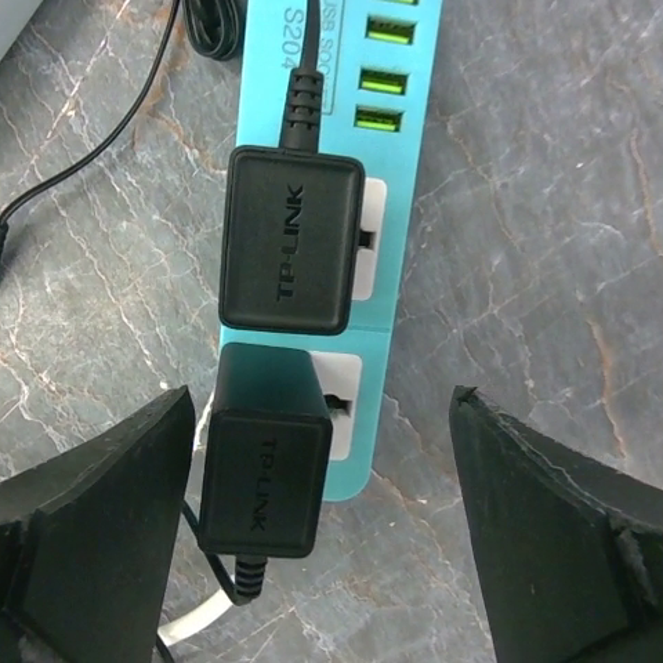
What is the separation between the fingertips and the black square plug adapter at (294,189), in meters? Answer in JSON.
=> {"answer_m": 0.058}
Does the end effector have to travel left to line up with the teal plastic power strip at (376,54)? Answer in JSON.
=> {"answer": false}
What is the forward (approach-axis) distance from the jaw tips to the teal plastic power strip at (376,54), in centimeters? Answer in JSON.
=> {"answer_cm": 6.9}
